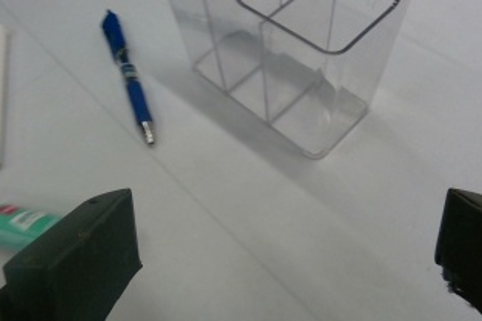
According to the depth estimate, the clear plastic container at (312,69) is six inches from the camera.
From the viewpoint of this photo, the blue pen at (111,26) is eleven inches away.
